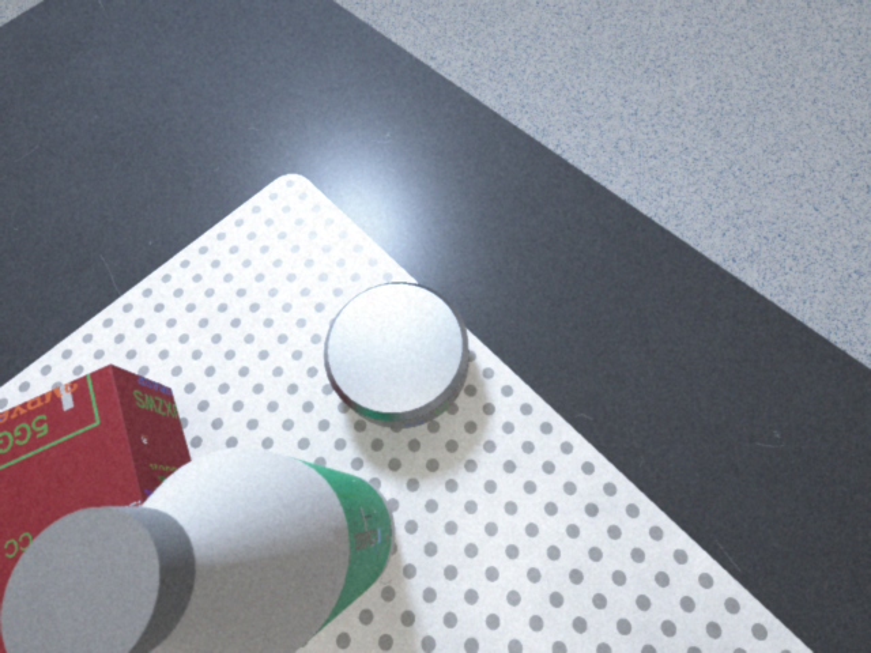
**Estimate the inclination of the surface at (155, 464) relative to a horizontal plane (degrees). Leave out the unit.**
90

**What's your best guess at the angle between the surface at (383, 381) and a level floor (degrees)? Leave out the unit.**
0

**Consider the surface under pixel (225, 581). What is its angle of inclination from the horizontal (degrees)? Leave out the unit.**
62

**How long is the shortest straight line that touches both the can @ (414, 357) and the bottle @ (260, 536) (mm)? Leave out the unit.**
31

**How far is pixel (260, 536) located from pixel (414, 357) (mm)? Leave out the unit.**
153

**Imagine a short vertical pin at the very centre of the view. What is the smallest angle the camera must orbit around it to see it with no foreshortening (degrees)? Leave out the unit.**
69

